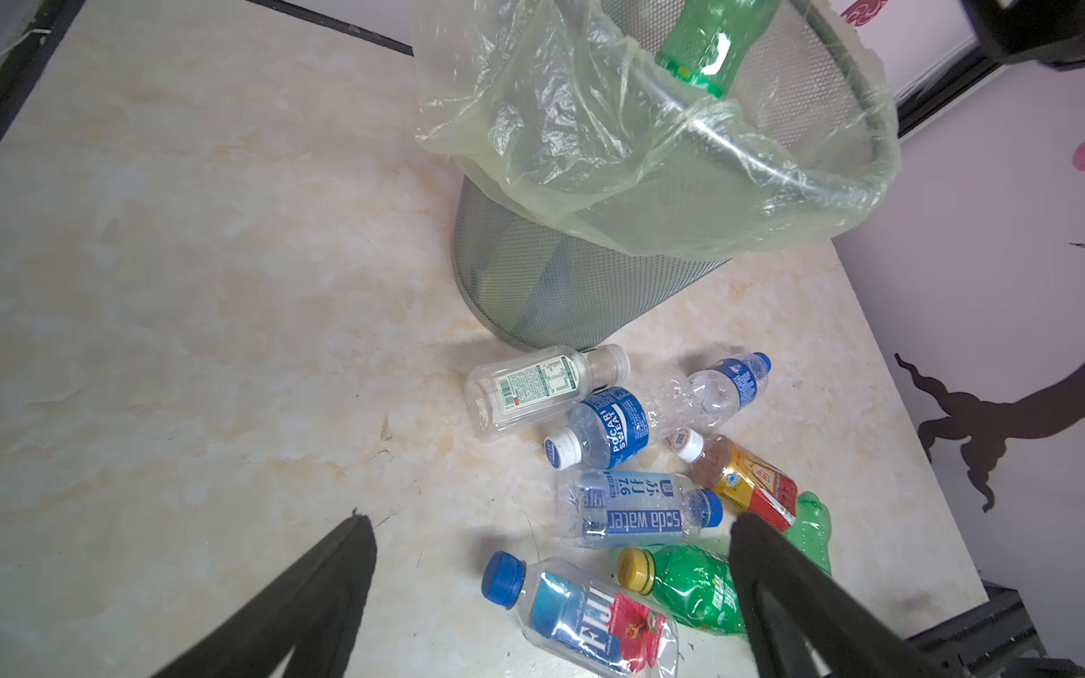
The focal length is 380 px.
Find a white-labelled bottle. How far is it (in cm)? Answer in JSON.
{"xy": [533, 387], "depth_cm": 32.0}
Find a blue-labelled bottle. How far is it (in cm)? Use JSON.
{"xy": [619, 509], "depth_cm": 31.1}
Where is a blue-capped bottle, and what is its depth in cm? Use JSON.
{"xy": [627, 417], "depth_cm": 33.9}
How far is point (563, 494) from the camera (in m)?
0.344
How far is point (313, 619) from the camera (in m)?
0.074
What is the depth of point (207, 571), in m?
0.245
